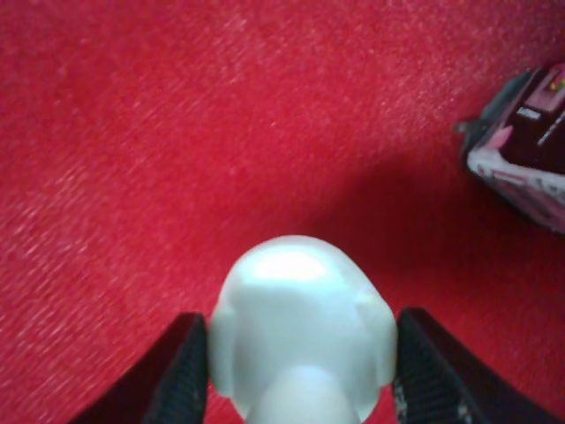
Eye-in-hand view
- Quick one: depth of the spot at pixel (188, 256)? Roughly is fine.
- 174 mm
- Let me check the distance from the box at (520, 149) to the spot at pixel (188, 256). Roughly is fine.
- 104 mm
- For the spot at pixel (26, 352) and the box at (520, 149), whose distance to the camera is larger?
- the spot at pixel (26, 352)
